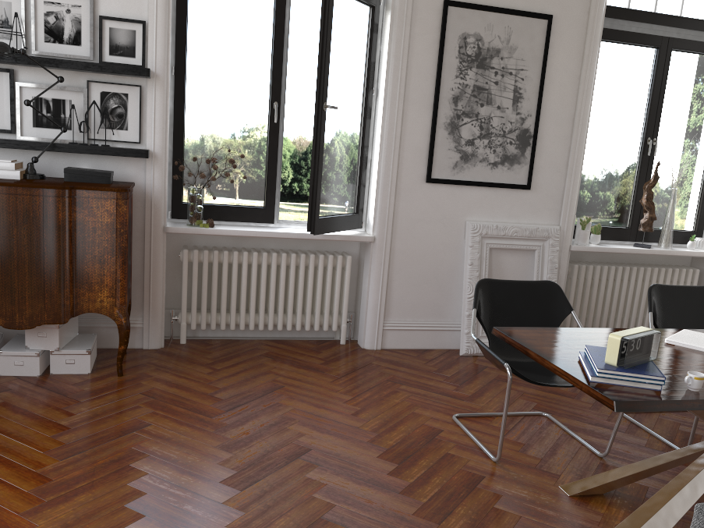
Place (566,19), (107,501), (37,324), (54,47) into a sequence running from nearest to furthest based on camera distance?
1. (107,501)
2. (37,324)
3. (54,47)
4. (566,19)

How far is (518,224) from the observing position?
5.58 metres

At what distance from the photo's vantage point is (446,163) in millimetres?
5345

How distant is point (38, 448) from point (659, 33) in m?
5.61

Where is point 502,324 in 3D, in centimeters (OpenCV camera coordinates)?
(88, 35, 402)

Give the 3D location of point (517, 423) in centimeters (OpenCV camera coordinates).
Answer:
(101, 97, 417)

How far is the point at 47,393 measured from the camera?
406 centimetres

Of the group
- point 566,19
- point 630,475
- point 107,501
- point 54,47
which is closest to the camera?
point 107,501

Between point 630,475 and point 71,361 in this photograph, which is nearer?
point 630,475

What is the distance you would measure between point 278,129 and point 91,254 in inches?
68.7

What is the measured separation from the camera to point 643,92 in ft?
19.6

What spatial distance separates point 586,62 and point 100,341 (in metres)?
4.25

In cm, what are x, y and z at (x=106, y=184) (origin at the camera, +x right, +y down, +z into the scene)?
(-155, -50, 440)

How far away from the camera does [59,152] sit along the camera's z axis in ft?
15.4

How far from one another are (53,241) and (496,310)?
2.64 m

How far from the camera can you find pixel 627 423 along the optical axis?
430 centimetres

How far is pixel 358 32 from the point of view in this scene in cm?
508

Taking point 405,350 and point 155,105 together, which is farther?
point 405,350

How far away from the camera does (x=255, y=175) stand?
5.30m

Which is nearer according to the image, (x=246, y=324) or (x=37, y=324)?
(x=37, y=324)

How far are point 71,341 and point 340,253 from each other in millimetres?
2170

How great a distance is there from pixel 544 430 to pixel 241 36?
11.3 ft

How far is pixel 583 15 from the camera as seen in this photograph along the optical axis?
5415 mm
